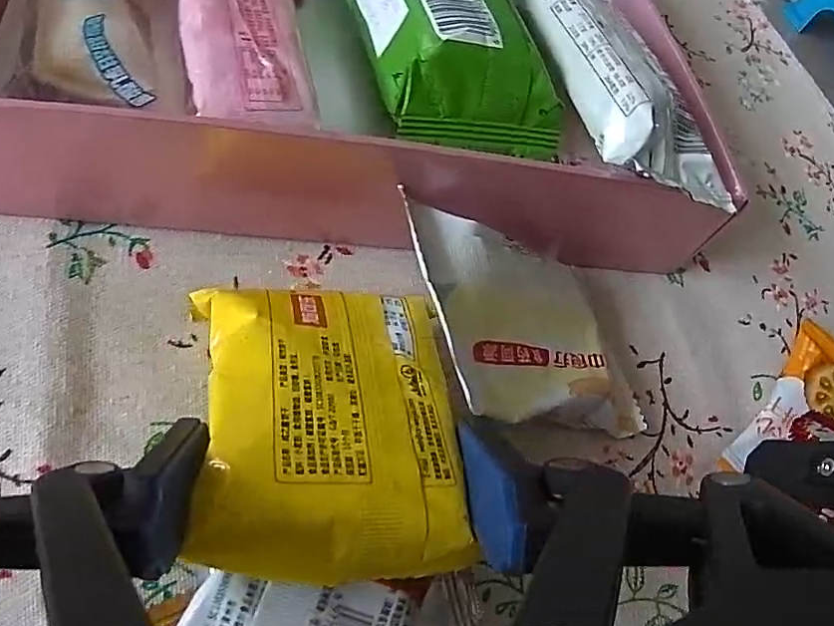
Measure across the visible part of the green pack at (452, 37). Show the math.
Actual size ≈ 5.0 cm
Edges: (374, 70), (516, 11)
Apparent size = √((516 - 374)² + (70 - 11)²) = 154 px
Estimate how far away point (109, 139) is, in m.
0.171
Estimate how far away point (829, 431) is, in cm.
19.9
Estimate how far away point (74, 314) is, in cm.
18.2
